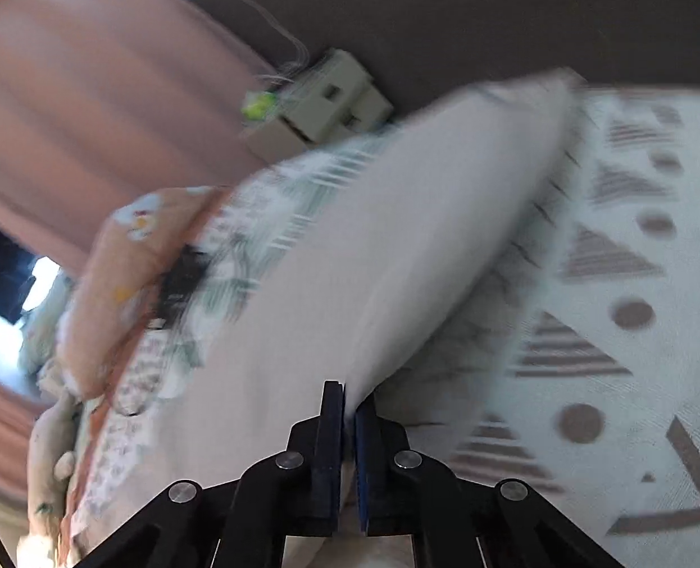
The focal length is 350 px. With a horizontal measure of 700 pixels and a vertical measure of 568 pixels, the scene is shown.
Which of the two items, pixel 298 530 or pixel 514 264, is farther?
pixel 514 264

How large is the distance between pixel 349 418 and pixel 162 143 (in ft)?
4.724

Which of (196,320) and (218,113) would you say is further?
(218,113)

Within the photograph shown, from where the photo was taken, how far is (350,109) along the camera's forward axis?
1.122m

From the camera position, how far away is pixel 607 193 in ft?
0.404

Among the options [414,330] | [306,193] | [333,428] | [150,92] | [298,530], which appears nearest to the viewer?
[298,530]

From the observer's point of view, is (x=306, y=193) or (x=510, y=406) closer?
(x=510, y=406)

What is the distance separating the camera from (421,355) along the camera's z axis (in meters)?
0.145

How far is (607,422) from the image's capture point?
0.082 meters

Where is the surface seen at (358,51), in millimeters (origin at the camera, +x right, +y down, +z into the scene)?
(35, -867, 1127)

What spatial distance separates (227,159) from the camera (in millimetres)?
1334

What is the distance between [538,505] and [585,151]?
0.164 m

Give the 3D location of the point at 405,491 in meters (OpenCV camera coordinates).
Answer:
(0.013, 0.048, 0.072)

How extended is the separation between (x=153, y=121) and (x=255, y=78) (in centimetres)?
50.3

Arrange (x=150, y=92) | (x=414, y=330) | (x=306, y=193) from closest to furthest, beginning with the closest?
(x=414, y=330)
(x=306, y=193)
(x=150, y=92)

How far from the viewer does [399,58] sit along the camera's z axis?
3.517 feet

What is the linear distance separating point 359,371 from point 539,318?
0.070m

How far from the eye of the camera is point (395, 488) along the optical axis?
7.4 centimetres

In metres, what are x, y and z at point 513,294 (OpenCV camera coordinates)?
(0.066, 0.004, 0.135)

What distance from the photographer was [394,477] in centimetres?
7.5

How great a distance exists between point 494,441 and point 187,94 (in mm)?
1579

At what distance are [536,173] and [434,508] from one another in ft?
0.492

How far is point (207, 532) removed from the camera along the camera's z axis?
61 mm
